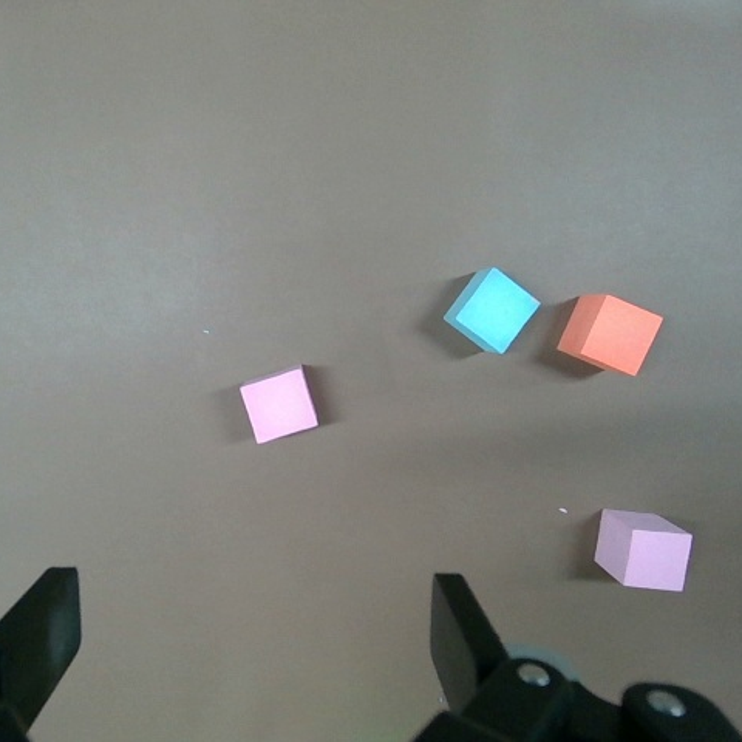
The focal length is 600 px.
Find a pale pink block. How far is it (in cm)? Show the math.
Pixel: (277, 401)
Endpoints: (249, 414), (310, 395)
Size in the image = sqrt((310 - 249)^2 + (414 - 395)^2) = 64 px
True size ≈ 6.2 cm
Distance = focal length * true size / size in the image = 600 * 6.2 / 64 = 58.1 cm
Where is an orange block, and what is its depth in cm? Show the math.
Pixel: (609, 333)
Endpoints: (570, 316), (648, 349)
Size in the image = sqrt((648 - 570)^2 + (349 - 316)^2) = 85 px
True size ≈ 8.1 cm
Distance = focal length * true size / size in the image = 600 * 8.1 / 85 = 57.2 cm
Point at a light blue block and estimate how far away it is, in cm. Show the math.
Pixel: (493, 308)
Endpoints: (470, 339), (513, 281)
Size in the image = sqrt((513 - 470)^2 + (339 - 281)^2) = 72 px
True size ≈ 6.9 cm
Distance = focal length * true size / size in the image = 600 * 6.9 / 72 = 57.5 cm
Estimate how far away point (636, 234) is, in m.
0.624
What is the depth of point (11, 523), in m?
0.672
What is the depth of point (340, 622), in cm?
67.4
